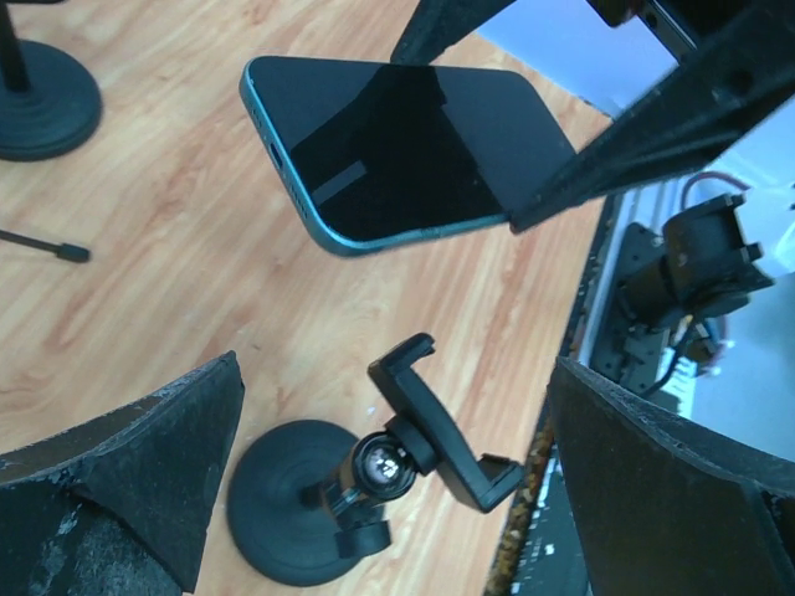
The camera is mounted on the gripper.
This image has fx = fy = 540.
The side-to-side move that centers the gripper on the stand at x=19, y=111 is 294 millimeters left.
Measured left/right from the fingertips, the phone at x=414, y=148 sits 6 millimeters right.
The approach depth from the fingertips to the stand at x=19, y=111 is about 292 millimeters.
